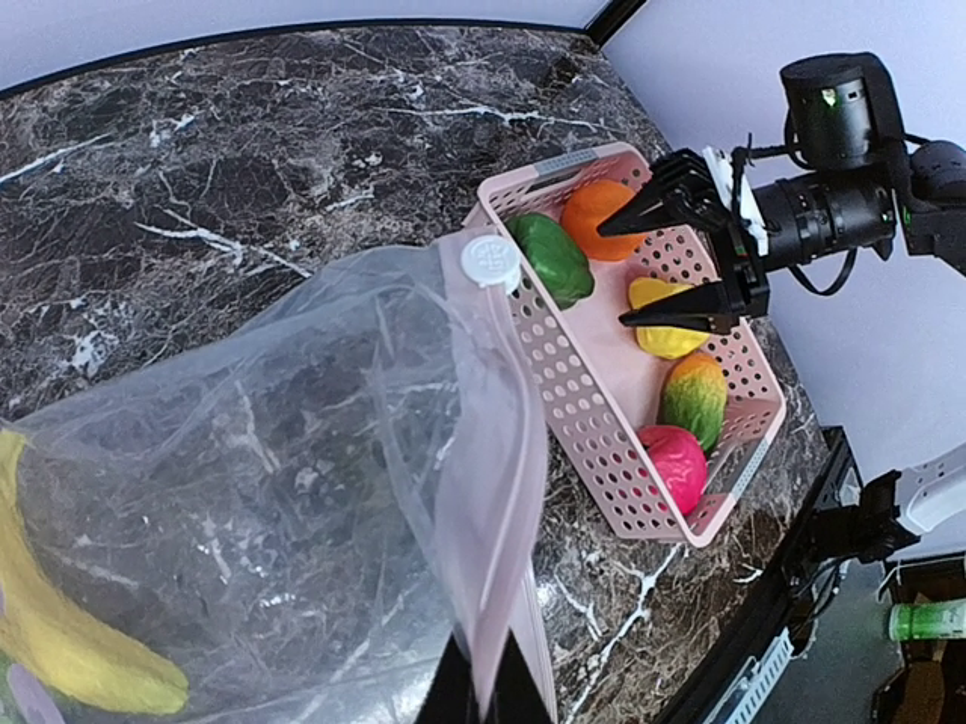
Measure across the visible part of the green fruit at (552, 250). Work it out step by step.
Real size ≈ 7.3 cm
Endpoints: (529, 214), (581, 297)
Size in the image = √((581 - 529)² + (297 - 214)²) = 98 px
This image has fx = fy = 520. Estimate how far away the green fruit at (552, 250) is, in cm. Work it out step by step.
Distance from the camera = focal length · real size / size in the image = 520 · 7.3 / 98 = 38.7 cm
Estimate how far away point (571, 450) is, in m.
0.380
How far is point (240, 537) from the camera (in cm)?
26.5
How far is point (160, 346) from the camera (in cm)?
28.1
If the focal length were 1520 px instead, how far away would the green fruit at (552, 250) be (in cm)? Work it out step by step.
Distance from the camera = focal length · real size / size in the image = 1520 · 7.3 / 98 = 113.2 cm
